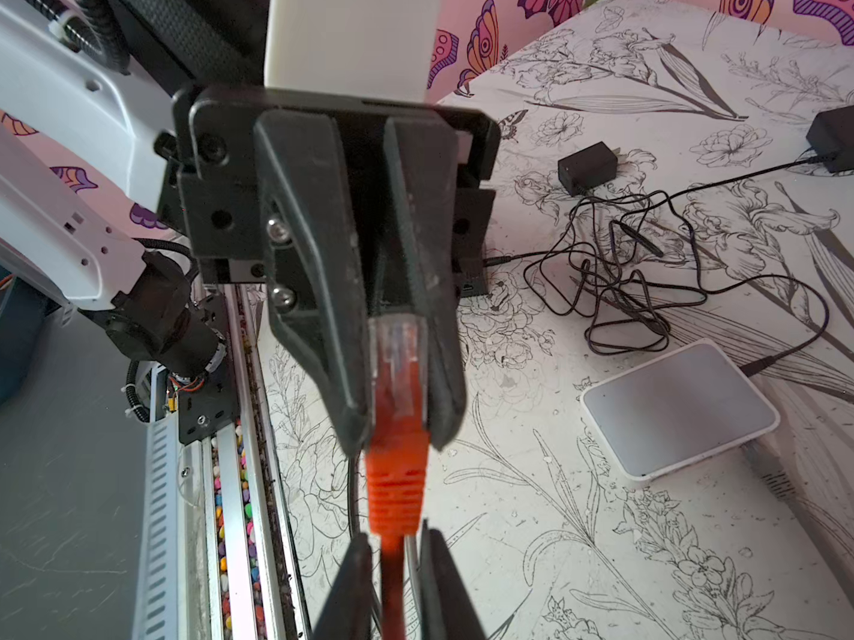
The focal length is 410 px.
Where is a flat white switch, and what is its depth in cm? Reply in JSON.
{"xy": [677, 411], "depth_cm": 28.1}
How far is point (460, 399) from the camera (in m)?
0.076
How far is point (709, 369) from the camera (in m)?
0.288
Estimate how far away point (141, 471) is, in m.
0.442
